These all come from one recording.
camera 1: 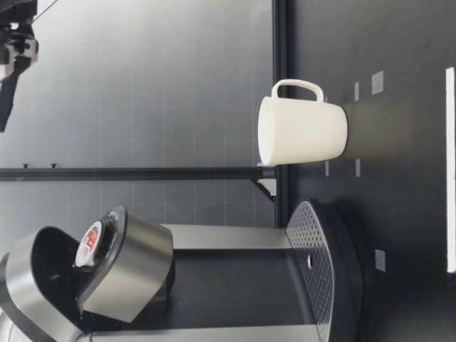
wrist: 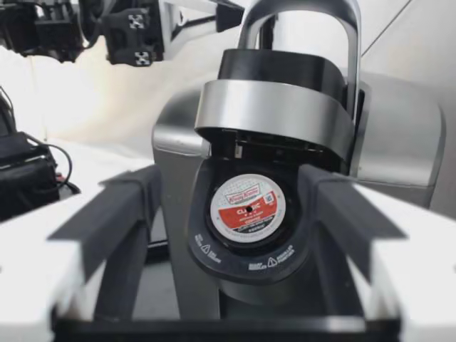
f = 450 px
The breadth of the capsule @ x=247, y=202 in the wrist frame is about 5.1 cm.
